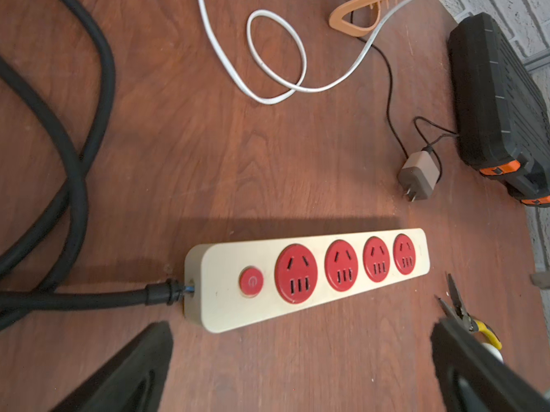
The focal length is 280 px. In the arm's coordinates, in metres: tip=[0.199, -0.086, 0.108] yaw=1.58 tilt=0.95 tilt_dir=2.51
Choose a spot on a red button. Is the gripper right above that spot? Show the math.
Red button: pixel (251, 281)
Spot straight below the gripper: (216, 297)
Gap right in the picture ≈ 0.020 m
Gap up in the picture ≈ 0.007 m
Picture right, in the arm's axes = (cos(yaw), sin(yaw)) = (cos(1.58), sin(1.58)) = (-0.009, 1.000)
Picture up, in the arm's axes = (-sin(yaw), cos(yaw)) = (-1.000, -0.009)
Move = gap right * picture right + gap up * picture up = 0.020 * (-0.009, 1.000) + 0.007 * (-1.000, -0.009) = (-0.007, 0.020) m
Goal = tip + move = (0.199, -0.086) + (-0.007, 0.020) = (0.192, -0.066) m
Distance to move = sqrt((-0.007)^2 + 0.020^2) = 0.021 m
Lined up (within 0.02 m)? 0.021 >= 0.02, so no
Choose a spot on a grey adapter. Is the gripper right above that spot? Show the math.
Grey adapter: pixel (419, 175)
Spot straight below the gripper: (216, 297)
Gap right in the picture ≈ 0.233 m
Gap up in the picture ≈ 0.097 m
Picture right, in the arm's axes = (cos(yaw), sin(yaw)) = (cos(1.58), sin(1.58)) = (-0.009, 1.000)
Picture up, in the arm's axes = (-sin(yaw), cos(yaw)) = (-1.000, -0.009)
Move = gap right * picture right + gap up * picture up = 0.233 * (-0.009, 1.000) + 0.097 * (-1.000, -0.009) = (-0.099, 0.232) m
Goal = tip + move = (0.199, -0.086) + (-0.099, 0.232) = (0.100, 0.146) m
Distance to move = sqrt((-0.099)^2 + 0.232^2) = 0.252 m
Lined up (within 0.02 m)? 0.252 >= 0.02, so no
